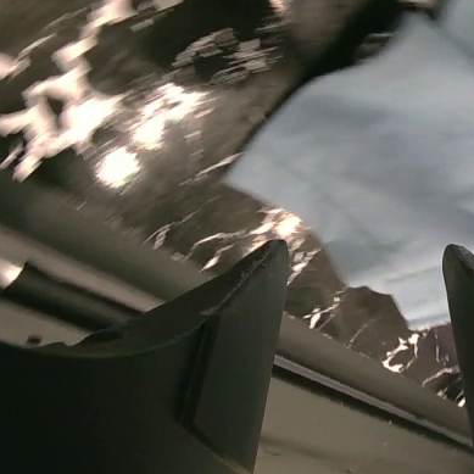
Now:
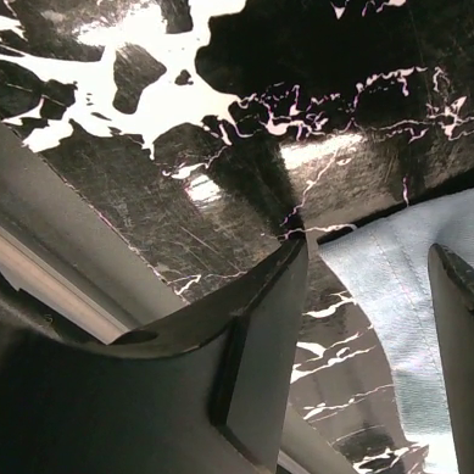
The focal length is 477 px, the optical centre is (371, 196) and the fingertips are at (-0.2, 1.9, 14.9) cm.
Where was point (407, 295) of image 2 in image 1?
[300, 187]
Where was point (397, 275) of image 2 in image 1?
[287, 178]
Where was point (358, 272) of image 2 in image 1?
[260, 185]
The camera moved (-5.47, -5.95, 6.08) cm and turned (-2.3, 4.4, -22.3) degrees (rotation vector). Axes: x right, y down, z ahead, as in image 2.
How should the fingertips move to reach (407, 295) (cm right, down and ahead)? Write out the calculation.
Match in image 1: (300, 187)
Lens distortion: small
Corrected for the turn = (300, 187) rotated by (2.3, -4.4, 22.3) degrees = (275, 134)
Shift in y = 134 - 295 = -161 px
Pixels from centre = 134 - 196 = -62 px
Depth = (focal length · move down - pixels from centre · move ahead) / shift = (477 · (-5.95) - (-62) · 6.08) / (-161) = (-2838.15 - (-376.96)) / (-161) = -2461.19 / (-161) = 15.3 cm
Right of the camera = (x - centre x) · depth / focal length = (407 - 371) · 15.3 / 477 = 1.2 cm
Down from the camera = (y - centre y) · depth / focal length = (295 - 196) · 15.3 / 477 = 3.2 cm
Offset = (right, down, depth) - fingertips = (1.2, 3.2, 15.3) - (-0.2, 1.9, 14.9) = (1.4, 1.3, 0.4) cm
Between the fingers? maybe
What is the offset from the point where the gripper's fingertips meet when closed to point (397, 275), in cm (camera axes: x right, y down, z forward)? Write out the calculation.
Match in image 1: (287, 178)
Lens distortion: small
Corrected for the turn = (287, 178) rotated by (2.3, -4.4, 22.3) degrees = (266, 121)
Shift in y = 121 - 275 = -154 px
Pixels from centre = 121 - 196 = -75 px
Depth = (focal length · move down - pixels from centre · move ahead) / shift = (477 · (-5.95) - (-75) · 6.08) / (-154) = (-2838.15 - (-456)) / (-154) = -2382.15 / (-154) = 15.5 cm
Right of the camera = (x - centre x) · depth / focal length = (397 - 371) · 15.5 / 477 = 0.8 cm
Down from the camera = (y - centre y) · depth / focal length = (275 - 196) · 15.5 / 477 = 2.6 cm
Offset = (right, down, depth) - fingertips = (0.8, 2.6, 15.5) - (-0.2, 1.9, 14.9) = (1.0, 0.7, 0.6) cm
Between the fingers? yes
